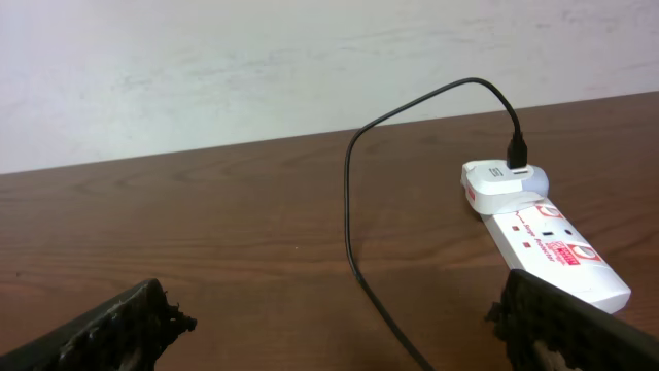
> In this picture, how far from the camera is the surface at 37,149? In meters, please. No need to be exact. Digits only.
0.69
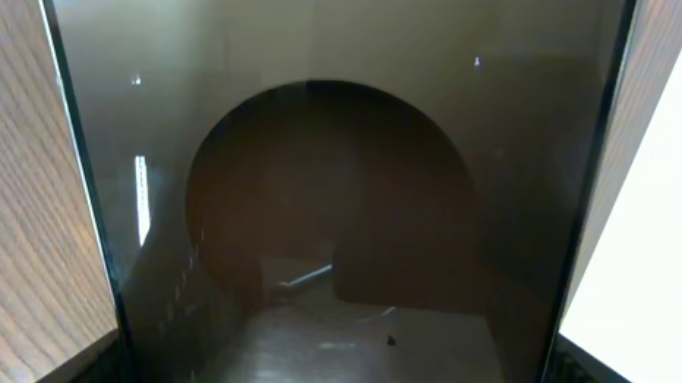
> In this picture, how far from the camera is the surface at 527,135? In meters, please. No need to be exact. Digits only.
0.07
